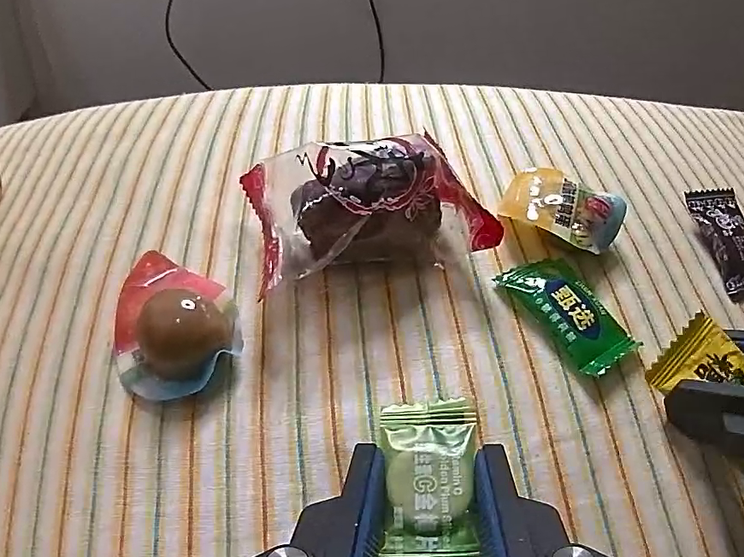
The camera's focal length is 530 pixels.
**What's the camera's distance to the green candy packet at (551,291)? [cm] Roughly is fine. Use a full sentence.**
From where the picture was taken, the green candy packet at (551,291) is about 16 centimetres away.

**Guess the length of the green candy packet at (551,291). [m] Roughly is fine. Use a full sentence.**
The longest visible dimension of the green candy packet at (551,291) is 0.04 metres.

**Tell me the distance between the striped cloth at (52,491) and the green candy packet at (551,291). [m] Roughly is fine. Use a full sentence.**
From the striped cloth at (52,491) to the green candy packet at (551,291) it is 0.16 metres.

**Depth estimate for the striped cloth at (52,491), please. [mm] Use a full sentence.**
The distance from the camera to the striped cloth at (52,491) is 108 millimetres.

